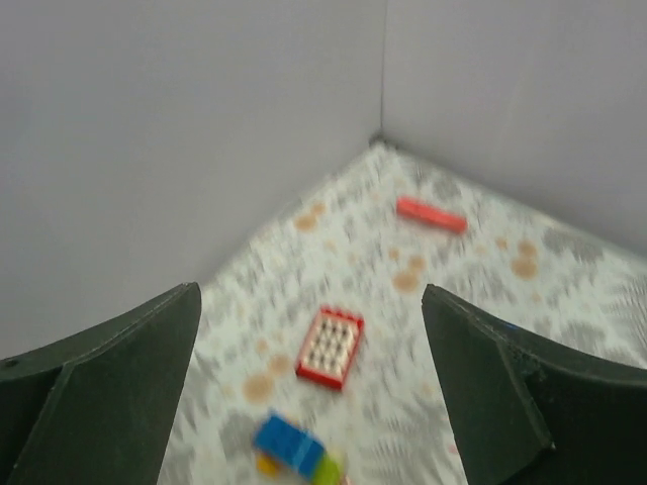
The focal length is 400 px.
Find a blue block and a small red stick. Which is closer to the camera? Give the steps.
Blue block: pixel (279, 440), depth ≈ 36.0 cm
Small red stick: pixel (407, 207), depth ≈ 67.0 cm
Compare the depths: 36.0 < 67.0
Closer: blue block
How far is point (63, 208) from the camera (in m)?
0.416
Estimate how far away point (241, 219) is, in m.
0.641
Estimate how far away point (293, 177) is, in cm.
69.4
